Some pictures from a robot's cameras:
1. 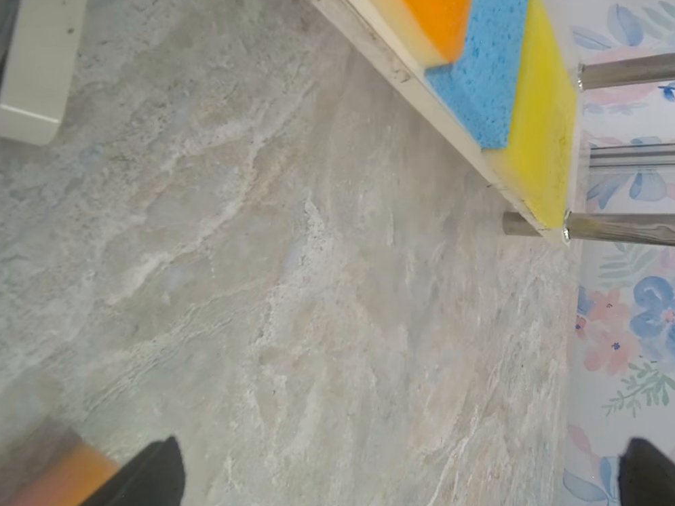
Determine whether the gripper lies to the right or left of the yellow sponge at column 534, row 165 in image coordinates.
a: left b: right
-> a
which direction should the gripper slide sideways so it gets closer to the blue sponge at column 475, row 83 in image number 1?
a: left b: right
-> b
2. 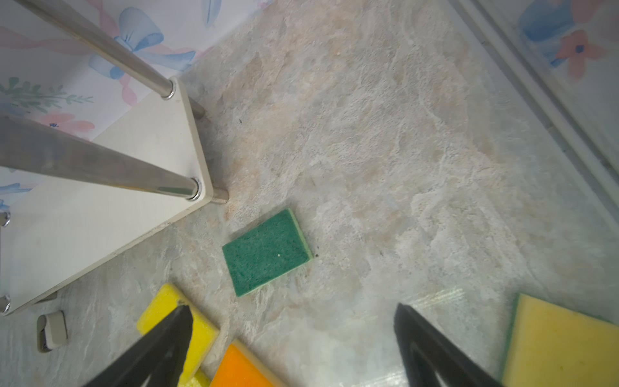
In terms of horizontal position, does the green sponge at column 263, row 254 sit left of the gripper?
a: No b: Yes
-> b
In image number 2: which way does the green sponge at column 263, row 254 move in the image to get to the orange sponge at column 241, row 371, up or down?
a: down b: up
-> a
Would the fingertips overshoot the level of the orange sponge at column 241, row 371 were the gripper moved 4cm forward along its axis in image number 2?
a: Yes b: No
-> b
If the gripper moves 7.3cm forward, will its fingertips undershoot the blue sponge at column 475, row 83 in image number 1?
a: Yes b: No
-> a
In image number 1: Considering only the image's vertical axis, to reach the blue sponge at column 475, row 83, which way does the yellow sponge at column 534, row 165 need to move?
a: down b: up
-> b
